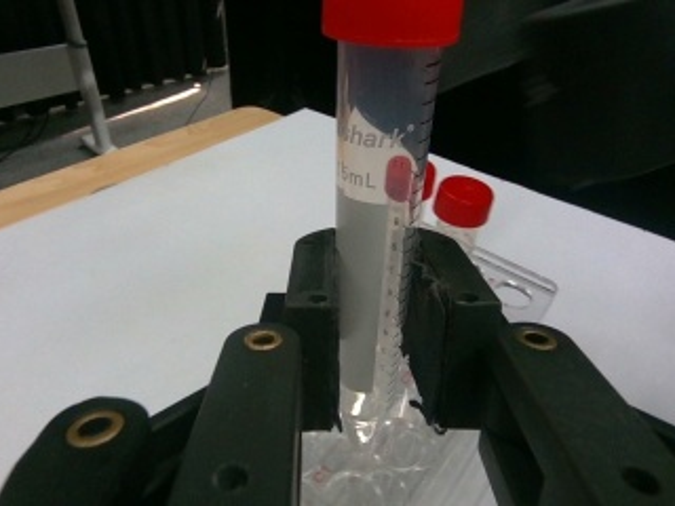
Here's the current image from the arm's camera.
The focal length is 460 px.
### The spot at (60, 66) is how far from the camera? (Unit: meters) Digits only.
1.485

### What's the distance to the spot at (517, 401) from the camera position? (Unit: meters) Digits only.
0.062

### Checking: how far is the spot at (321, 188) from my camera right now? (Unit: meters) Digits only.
0.411

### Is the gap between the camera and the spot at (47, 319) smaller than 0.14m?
No.

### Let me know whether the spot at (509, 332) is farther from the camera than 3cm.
Yes.

